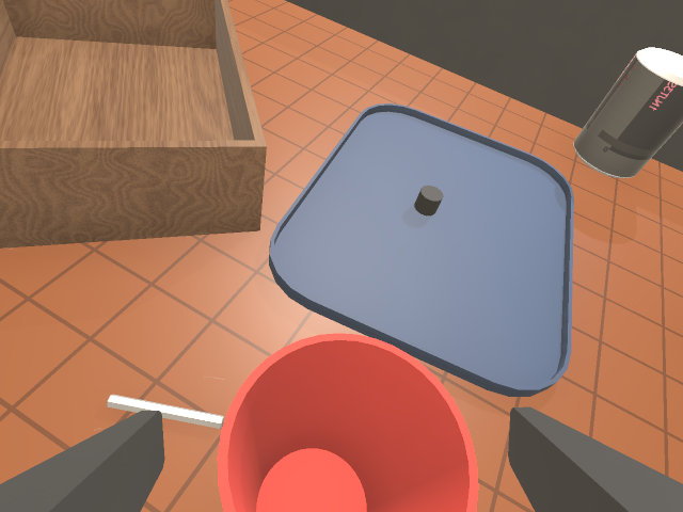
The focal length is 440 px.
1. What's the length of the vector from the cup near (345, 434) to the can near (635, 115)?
0.413 m
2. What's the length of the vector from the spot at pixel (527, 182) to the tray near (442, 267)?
0.163 m
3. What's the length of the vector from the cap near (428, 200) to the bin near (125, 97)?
0.281 m
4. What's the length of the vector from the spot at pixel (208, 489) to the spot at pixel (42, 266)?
0.171 m
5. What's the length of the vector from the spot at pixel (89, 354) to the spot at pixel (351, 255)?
0.175 m
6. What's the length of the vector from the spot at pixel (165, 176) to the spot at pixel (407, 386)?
0.188 m
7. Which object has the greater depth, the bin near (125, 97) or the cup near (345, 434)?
the bin
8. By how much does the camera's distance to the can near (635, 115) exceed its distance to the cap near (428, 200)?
0.067 m
